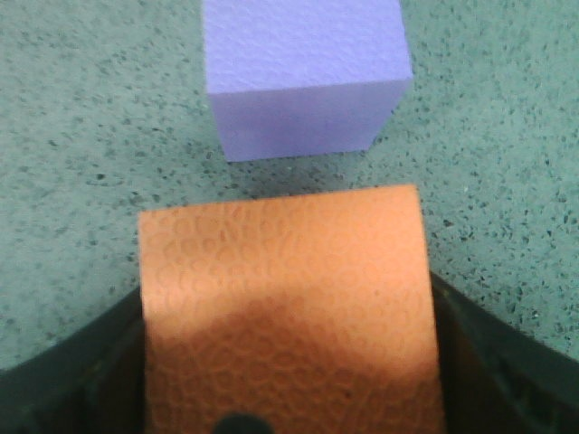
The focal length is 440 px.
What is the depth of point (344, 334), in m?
0.090
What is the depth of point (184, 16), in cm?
20.2
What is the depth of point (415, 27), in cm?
20.4
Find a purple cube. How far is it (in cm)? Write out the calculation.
Position in the image: (308, 76)
Edge pixels: (207, 81), (411, 72)
Span in the image = sqrt((411 - 207)^2 + (81 - 72)^2) = 204 px
Real span ≈ 5.9 cm
Depth = focal length * real span / span in the image = 440 * 5.9 / 204 = 12.7 cm
